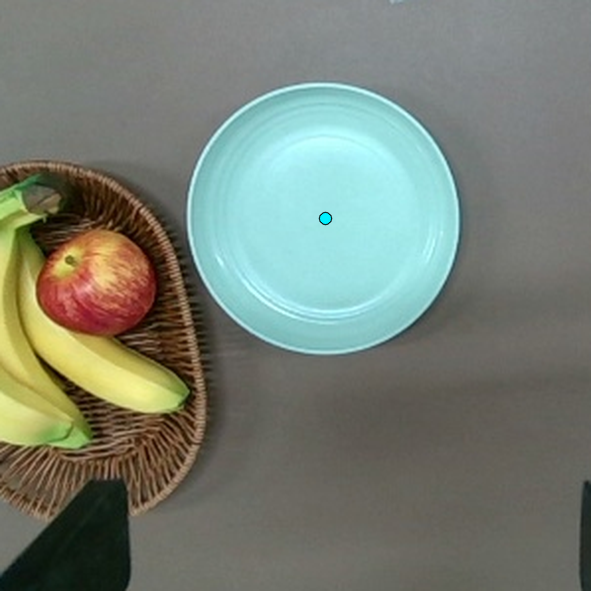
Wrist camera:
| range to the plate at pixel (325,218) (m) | 0.569 |
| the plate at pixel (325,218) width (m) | 0.198 |
